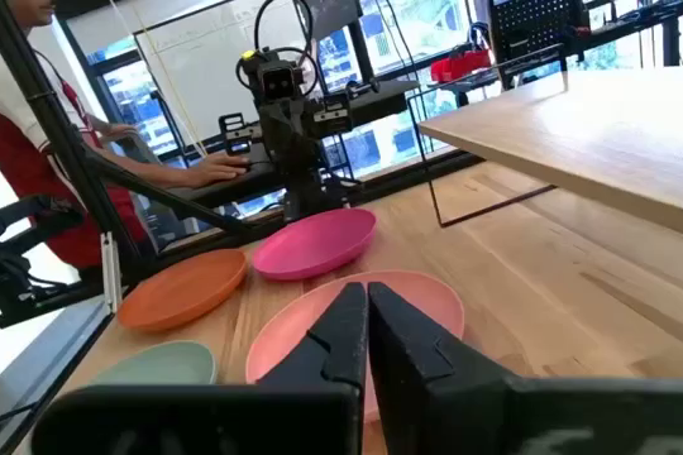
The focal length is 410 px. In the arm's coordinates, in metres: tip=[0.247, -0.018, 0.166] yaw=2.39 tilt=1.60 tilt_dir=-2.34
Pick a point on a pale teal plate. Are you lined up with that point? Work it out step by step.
Pale teal plate: pixel (175, 364)
Spot straight below the gripper: below the picture
Gap right in the picture: about -0.247 m
Gap up in the picture: about 0.288 m
Picture right, in the arm's axes = (cos(yaw), sin(yaw)) = (cos(2.39), sin(2.39)) = (-0.731, 0.683)
Picture up, in the arm's axes = (-sin(yaw), cos(yaw)) = (-0.683, -0.731)
Move = gap right * picture right + gap up * picture up = -0.247 * (-0.731, 0.683) + 0.288 * (-0.683, -0.731) = (-0.016, -0.379) m
Goal = tip + move = (0.247, -0.018) + (-0.016, -0.379) = (0.231, -0.397) m
Distance to move = sqrt((-0.016)^2 + (-0.379)^2) = 0.379 m
Lined up (within 0.02 m)? 0.379 >= 0.02, so no
